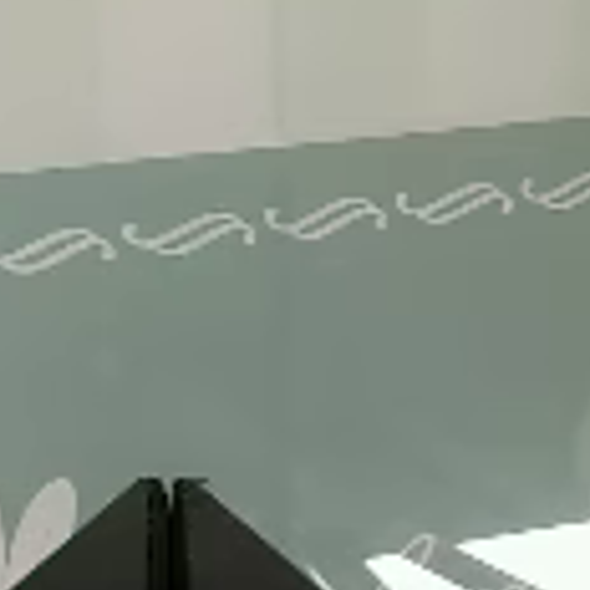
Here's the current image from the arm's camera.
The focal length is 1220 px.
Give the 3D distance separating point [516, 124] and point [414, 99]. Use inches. Best guess: 1.2 inches.
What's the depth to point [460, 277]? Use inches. Approximately 12.5 inches.
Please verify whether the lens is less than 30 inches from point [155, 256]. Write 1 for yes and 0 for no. 1
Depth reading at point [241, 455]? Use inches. 12.1 inches from the camera.
